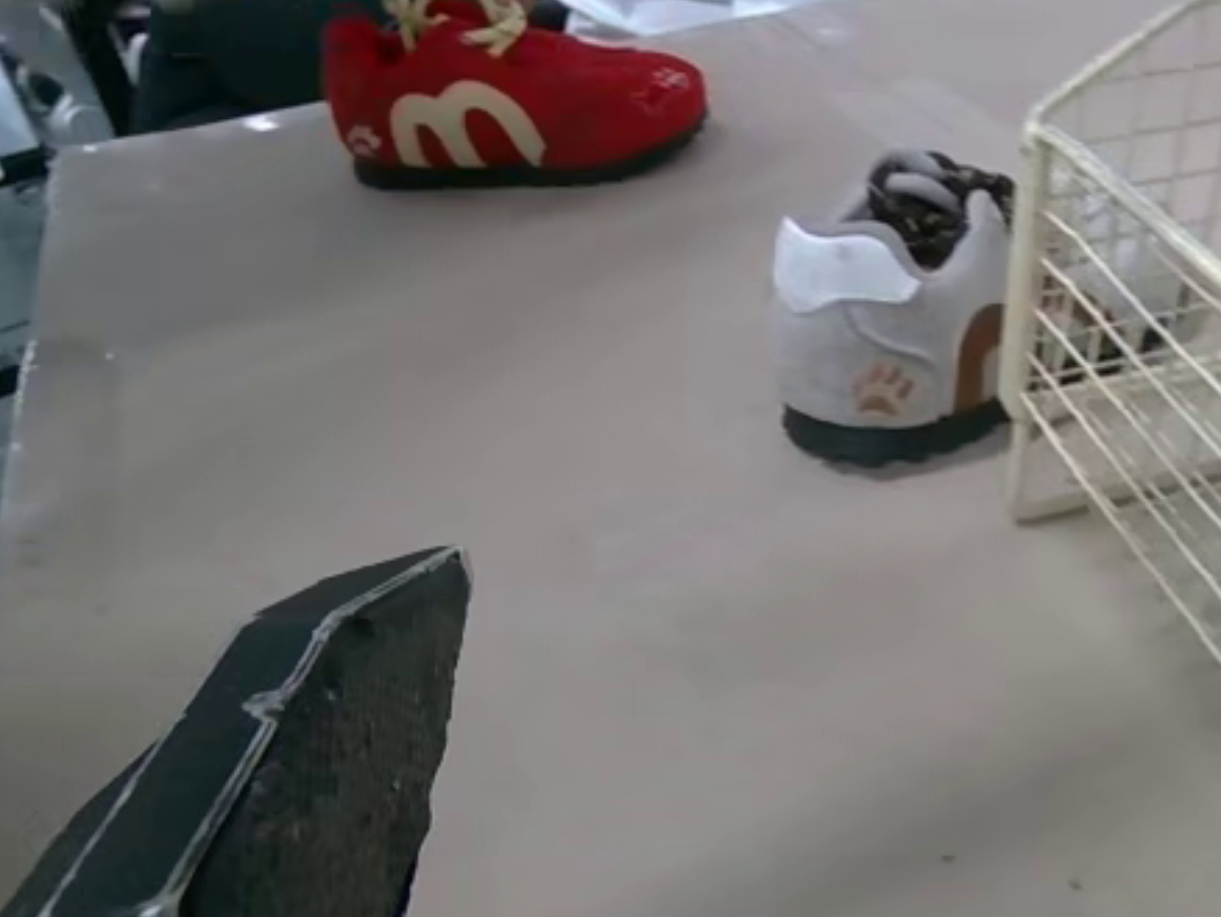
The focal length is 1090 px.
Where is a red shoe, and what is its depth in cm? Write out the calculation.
Pixel: (461, 93)
Opposite edges: (324, 91), (703, 79)
Apparent size = √((703 - 324)² + (91 - 79)²) = 379 px
True size ≈ 16.1 cm
Distance = focal length · true size / apparent size = 1090 · 16.1 / 379 = 46.3 cm
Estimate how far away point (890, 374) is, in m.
0.289
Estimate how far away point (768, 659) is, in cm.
24.6
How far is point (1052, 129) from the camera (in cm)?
22.8
